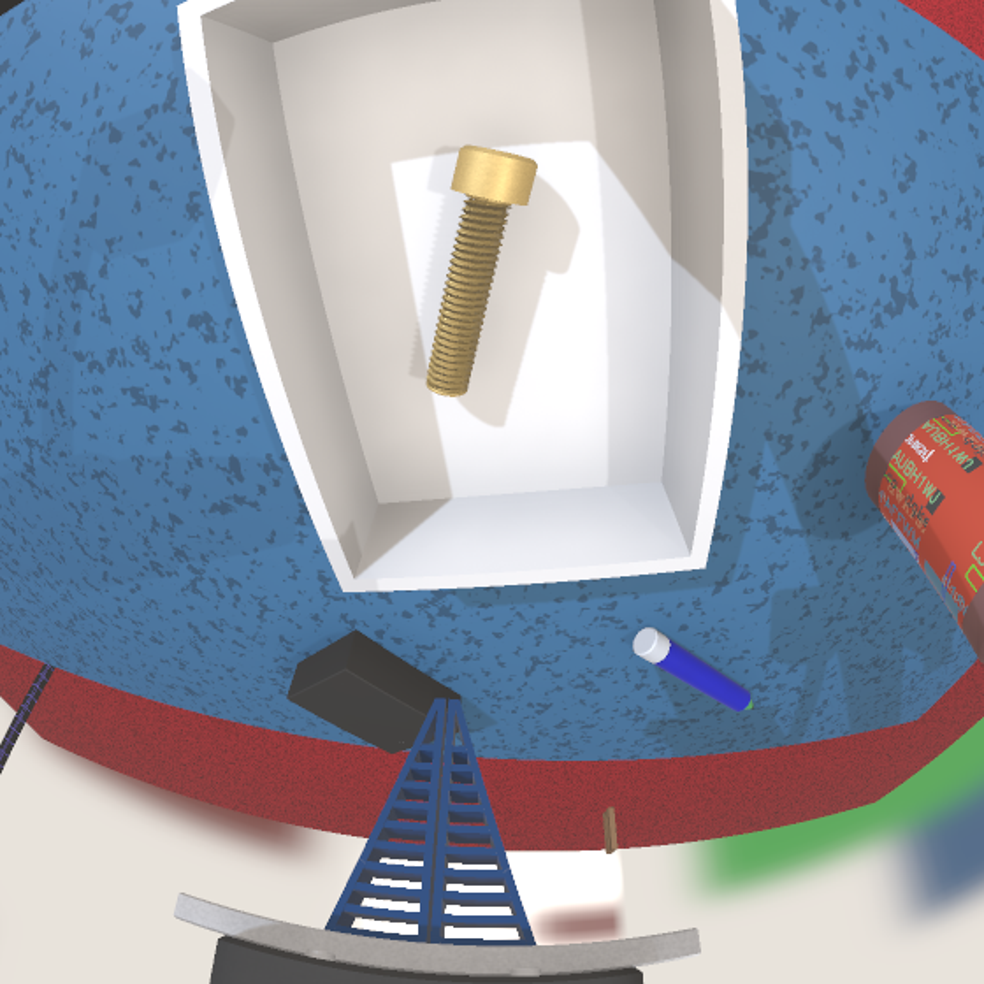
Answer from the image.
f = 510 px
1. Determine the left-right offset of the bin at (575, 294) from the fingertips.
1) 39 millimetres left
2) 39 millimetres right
2) 39 millimetres right
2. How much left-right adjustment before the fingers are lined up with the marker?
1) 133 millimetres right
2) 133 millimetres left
1) 133 millimetres right
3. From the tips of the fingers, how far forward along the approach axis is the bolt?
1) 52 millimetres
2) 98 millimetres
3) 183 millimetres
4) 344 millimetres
2) 98 millimetres
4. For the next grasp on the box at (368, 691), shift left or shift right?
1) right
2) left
2) left
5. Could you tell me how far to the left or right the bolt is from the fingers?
4 millimetres right
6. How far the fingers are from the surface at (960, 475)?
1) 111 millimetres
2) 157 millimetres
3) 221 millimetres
3) 221 millimetres
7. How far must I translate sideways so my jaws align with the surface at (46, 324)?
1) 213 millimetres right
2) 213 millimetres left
2) 213 millimetres left
